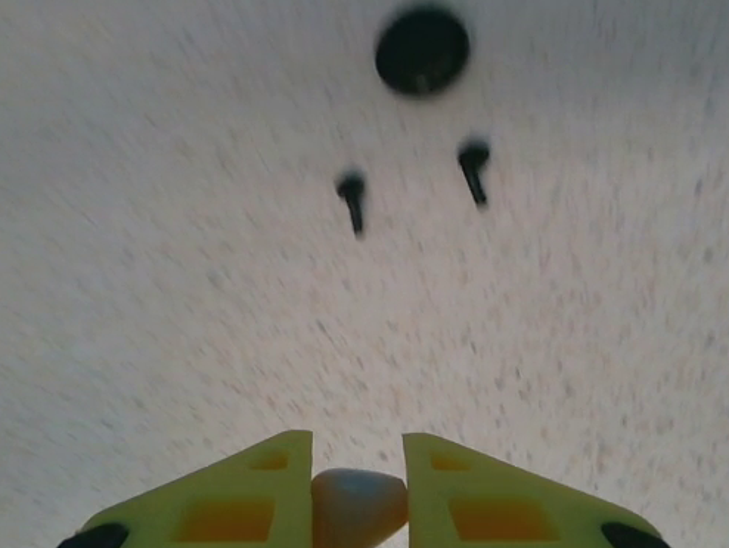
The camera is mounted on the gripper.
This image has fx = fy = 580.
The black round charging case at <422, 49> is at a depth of 28.6 cm.
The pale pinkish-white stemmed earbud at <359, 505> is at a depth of 9.1 cm.
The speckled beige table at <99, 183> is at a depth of 36.6 cm.
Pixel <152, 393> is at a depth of 34.5 cm.
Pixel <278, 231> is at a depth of 32.5 cm.
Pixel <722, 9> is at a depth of 26.2 cm.
